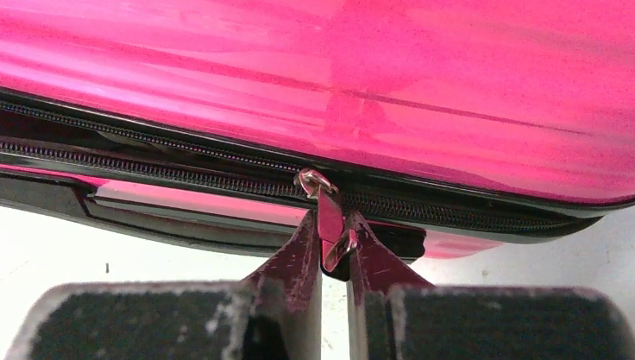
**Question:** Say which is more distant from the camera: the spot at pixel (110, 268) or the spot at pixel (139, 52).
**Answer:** the spot at pixel (110, 268)

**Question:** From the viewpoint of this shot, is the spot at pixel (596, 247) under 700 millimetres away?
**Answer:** yes

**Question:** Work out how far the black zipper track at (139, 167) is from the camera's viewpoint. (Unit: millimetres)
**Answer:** 142 millimetres

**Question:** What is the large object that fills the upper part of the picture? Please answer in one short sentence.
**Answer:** It is a glossy pink suitcase.

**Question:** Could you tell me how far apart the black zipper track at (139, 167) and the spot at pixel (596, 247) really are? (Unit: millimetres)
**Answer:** 329 millimetres

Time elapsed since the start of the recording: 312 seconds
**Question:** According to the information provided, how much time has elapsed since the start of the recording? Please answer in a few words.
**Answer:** 312 seconds

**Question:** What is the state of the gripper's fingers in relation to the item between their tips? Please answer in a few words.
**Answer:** Nearly closed around it

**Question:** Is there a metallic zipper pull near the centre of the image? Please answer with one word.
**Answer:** Yes

